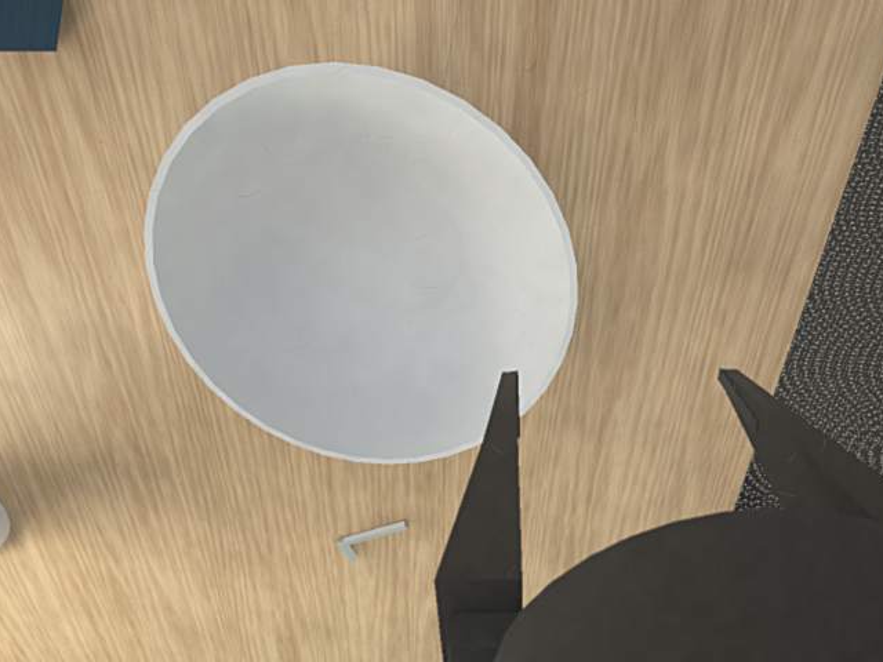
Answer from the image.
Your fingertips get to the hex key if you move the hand 12.9 cm to the left, 19.7 cm down and 11.7 cm forward.
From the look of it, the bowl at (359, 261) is 27.2 cm from the camera.
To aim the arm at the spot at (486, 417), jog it 4.5 cm to the left and 6.4 cm down.
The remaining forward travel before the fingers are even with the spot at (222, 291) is 8.6 cm.
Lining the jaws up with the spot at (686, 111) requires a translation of 4.7 cm to the right and 6.7 cm up.
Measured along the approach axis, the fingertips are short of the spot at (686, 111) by 11.8 cm.
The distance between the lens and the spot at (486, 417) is 25.5 cm.
